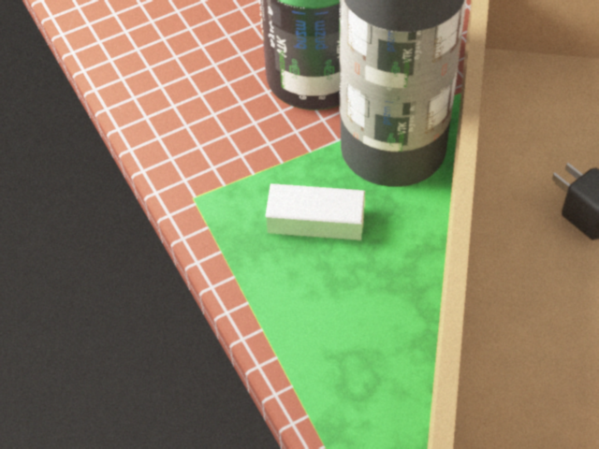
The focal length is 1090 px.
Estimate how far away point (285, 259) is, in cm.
72.7
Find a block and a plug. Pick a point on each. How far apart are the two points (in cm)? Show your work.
Block: pixel (315, 211), depth ≈ 72.3 cm
Plug: pixel (581, 200), depth ≈ 70.6 cm
Offset across the image ≈ 17.1 cm
Depth offset = 72.3 - 70.6 = 1.7 cm
Total distance = √(offset across the image² + depth offset²) = √(17.1² + 1.7²) = 17.2 cm
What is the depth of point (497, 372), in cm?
67.2
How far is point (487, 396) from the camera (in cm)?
66.3
